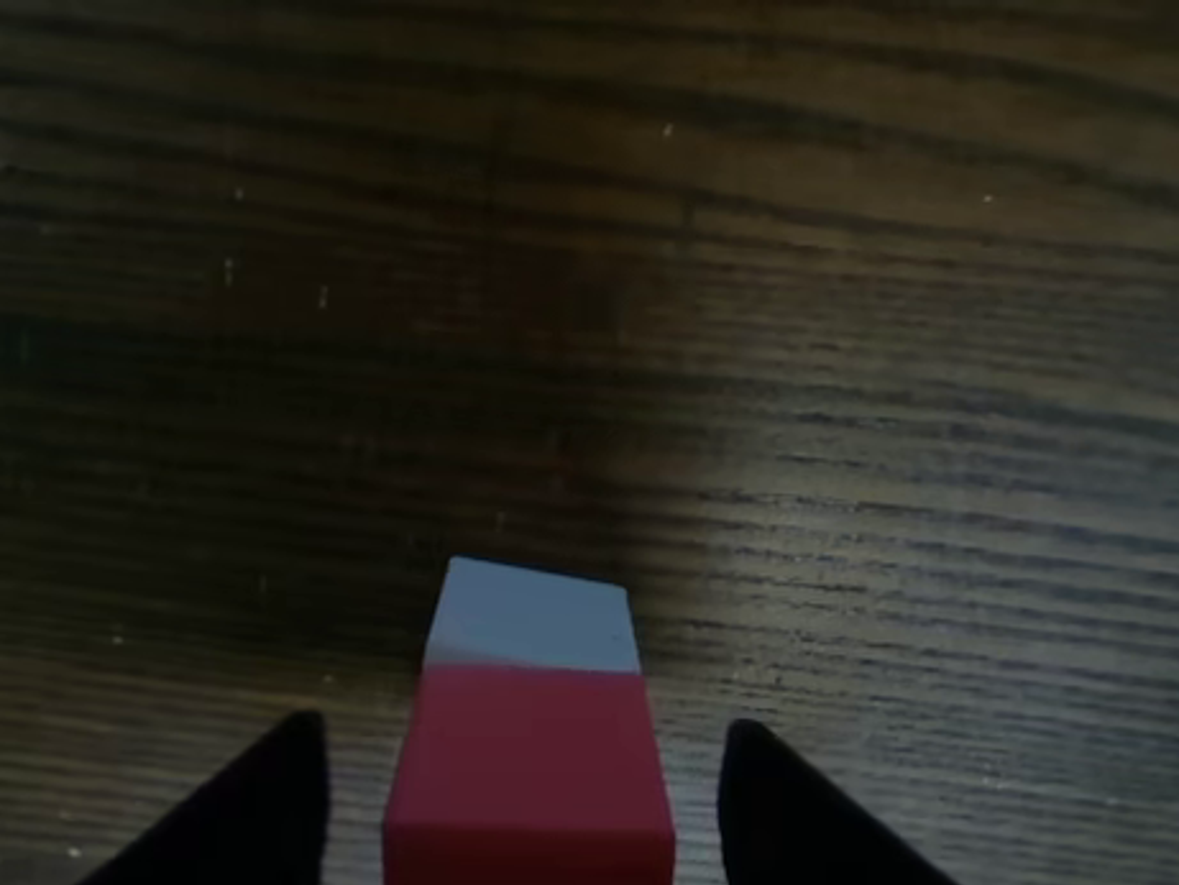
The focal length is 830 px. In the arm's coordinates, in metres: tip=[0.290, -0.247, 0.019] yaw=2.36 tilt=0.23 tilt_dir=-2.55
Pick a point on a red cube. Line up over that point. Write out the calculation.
Red cube: pixel (530, 806)
Where the gripper would land: (516, 768)
Offset right in the picture ≈ 0.001 m
Offset up in the picture ≈ 0.010 m (measured parallel to the ground, though from here the point appears below the landing spot)
Picture right, in the arm's axes = (cos(yaw), sin(yaw)) = (cos(2.36), sin(2.36)) = (-0.710, 0.704)
Picture up, in the arm's axes = (-sin(yaw), cos(yaw)) = (-0.704, -0.710)
Move = offset right * picture right + offset up * picture up = 0.001 * (-0.710, 0.704) + 0.010 * (-0.704, -0.710) = (-0.008, -0.006) m
Target = tip + move = (0.290, -0.247) + (-0.008, -0.006) = (0.282, -0.253) m
Length of the move = sqrt((-0.008)^2 + (-0.006)^2) = 0.010 m
Lined up to begin with (within 0.02 m)? 0.010 < 0.02, so yes
